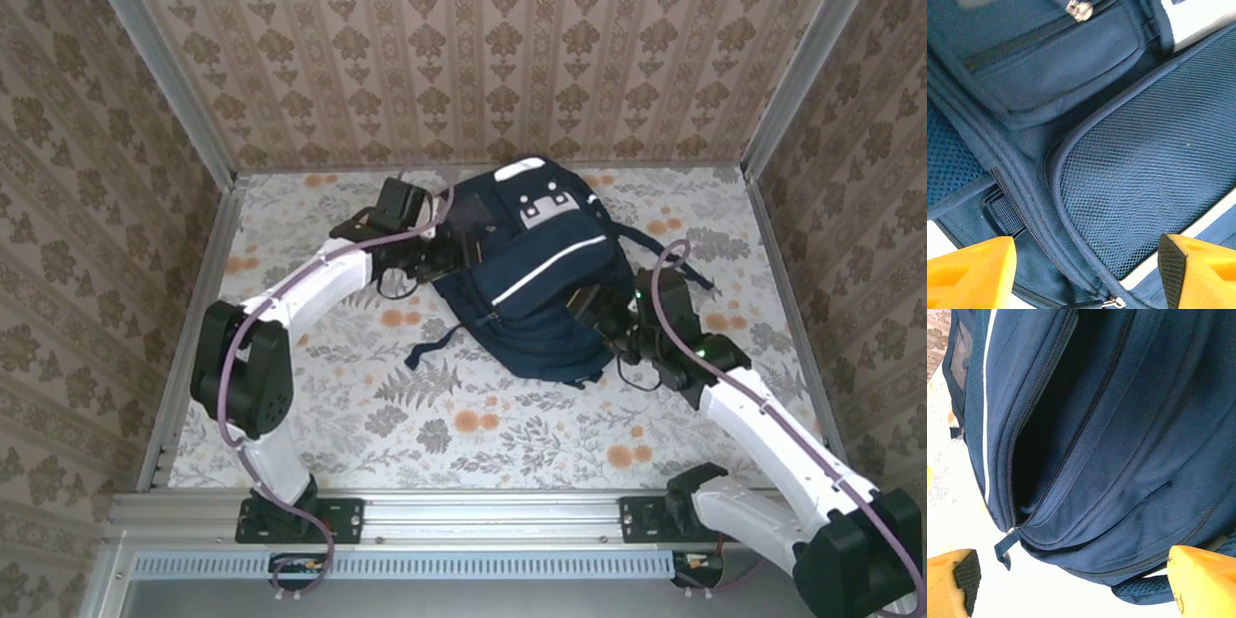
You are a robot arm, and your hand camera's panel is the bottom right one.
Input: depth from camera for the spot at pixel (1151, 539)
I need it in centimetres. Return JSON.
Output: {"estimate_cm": 16.5}
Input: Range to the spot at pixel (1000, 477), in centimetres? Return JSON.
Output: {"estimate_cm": 12.0}
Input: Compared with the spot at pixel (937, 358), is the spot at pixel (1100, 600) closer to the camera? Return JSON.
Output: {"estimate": true}
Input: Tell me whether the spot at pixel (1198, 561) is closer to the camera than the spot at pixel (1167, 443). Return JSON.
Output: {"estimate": true}
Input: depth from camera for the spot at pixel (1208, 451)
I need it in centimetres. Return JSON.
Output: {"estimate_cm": 13.7}
